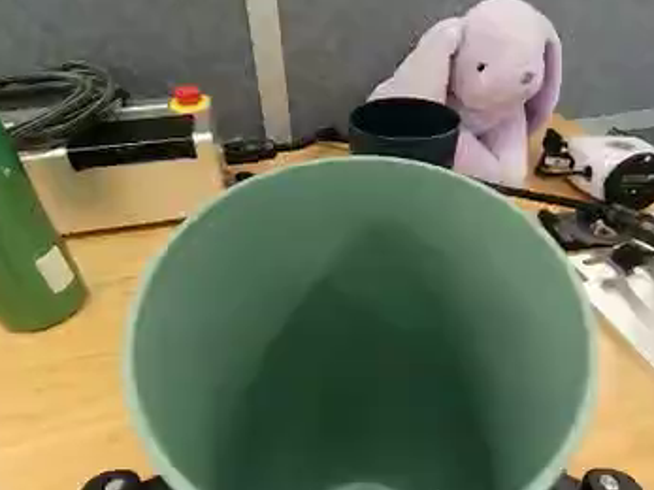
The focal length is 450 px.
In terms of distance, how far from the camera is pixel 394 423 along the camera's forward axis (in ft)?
0.553

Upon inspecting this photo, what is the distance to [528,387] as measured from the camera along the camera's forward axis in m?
0.098

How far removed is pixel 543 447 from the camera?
8.1 centimetres

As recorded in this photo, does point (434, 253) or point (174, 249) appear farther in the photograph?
point (434, 253)

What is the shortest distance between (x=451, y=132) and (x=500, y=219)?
24.7cm

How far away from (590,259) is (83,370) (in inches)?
18.80

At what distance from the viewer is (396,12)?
2.135 ft

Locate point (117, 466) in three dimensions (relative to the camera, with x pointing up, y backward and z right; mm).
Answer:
(-150, -306, -141)

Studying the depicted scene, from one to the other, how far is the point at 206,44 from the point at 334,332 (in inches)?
22.54

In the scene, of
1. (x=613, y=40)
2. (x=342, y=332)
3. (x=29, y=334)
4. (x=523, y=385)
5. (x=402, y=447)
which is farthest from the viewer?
(x=613, y=40)

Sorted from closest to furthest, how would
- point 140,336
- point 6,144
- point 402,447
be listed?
point 140,336, point 402,447, point 6,144

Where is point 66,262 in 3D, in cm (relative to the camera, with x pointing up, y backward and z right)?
(-1.7, -40.7, -22.3)

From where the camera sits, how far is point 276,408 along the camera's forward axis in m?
0.149

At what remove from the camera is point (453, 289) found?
119 millimetres

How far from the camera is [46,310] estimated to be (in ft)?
1.306

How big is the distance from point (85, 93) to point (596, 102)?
84.8 cm

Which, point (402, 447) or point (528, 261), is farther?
point (402, 447)

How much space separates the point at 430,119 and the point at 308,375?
28.4 cm

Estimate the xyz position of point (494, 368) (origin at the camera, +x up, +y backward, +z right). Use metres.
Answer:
(-0.033, -0.114, 0.044)

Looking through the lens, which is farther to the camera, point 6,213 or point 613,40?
point 613,40

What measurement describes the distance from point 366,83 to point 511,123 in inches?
9.23

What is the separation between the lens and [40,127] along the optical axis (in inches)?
17.71

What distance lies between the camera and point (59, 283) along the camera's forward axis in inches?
15.76
